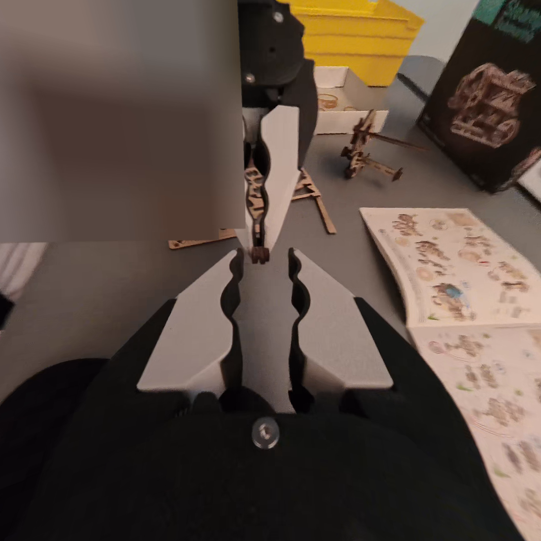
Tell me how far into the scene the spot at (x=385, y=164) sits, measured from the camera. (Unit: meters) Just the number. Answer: 0.344
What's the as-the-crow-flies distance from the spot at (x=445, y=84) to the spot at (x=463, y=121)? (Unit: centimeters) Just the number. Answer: 7.3
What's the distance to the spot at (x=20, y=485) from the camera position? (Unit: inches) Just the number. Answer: 4.8
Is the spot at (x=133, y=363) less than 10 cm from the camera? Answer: Yes
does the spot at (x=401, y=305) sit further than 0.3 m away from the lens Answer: No
